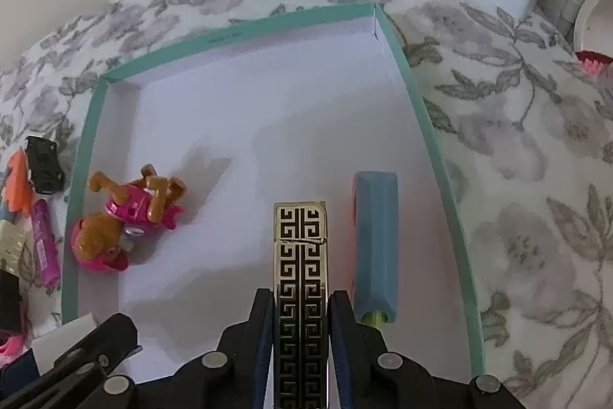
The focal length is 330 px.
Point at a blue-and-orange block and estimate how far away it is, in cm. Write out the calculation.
Position in the image: (376, 243)
Endpoints: (375, 314), (377, 171)
Apparent size = √((377 - 375)² + (314 - 171)²) = 143 px
True size ≈ 6.3 cm
Depth = focal length · true size / apparent size = 330 · 6.3 / 143 = 14.5 cm
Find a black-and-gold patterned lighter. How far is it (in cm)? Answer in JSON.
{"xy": [302, 296], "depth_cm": 11.6}
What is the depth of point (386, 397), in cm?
6.8
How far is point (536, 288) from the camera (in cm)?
15.0
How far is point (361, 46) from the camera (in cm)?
21.8
